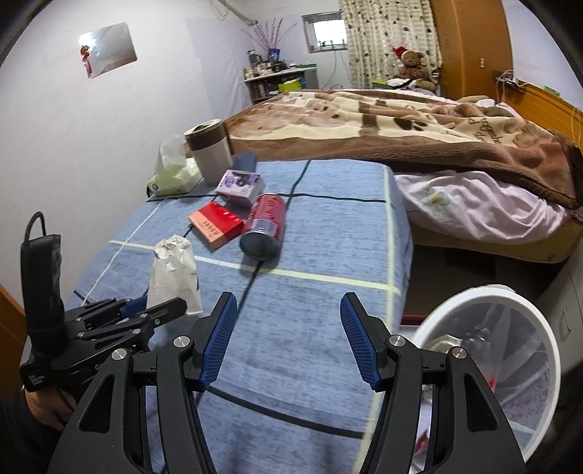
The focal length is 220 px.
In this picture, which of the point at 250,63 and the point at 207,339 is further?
the point at 250,63

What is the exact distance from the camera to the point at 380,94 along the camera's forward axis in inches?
46.62

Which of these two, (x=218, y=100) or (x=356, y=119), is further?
(x=218, y=100)

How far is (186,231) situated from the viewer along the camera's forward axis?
0.37 metres

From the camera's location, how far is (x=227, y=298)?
0.10 metres

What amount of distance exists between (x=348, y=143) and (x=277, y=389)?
0.64m

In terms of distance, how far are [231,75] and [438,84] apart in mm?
2189

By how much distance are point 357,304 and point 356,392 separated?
0.12m

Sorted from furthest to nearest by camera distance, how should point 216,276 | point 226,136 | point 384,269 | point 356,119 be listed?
point 356,119, point 226,136, point 216,276, point 384,269

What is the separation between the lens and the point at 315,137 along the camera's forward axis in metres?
0.69

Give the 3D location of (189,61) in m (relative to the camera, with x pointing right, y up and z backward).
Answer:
(-0.797, 1.503, -1.290)

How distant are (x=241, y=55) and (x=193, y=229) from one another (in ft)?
8.31

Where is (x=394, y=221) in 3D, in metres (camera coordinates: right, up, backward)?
(0.158, 0.031, -0.296)

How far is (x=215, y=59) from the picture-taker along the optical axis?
1531 mm

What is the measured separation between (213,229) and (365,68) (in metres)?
2.53

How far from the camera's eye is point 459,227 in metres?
0.41

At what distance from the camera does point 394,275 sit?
0.23 m

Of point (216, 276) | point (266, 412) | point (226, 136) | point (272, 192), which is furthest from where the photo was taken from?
point (226, 136)

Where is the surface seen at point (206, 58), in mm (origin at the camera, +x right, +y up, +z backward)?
(-713, 1664, -1437)

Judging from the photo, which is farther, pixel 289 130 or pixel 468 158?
pixel 289 130

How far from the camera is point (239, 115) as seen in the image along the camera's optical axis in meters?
1.07

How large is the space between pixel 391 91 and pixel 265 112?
922 millimetres

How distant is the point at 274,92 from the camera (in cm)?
204.8
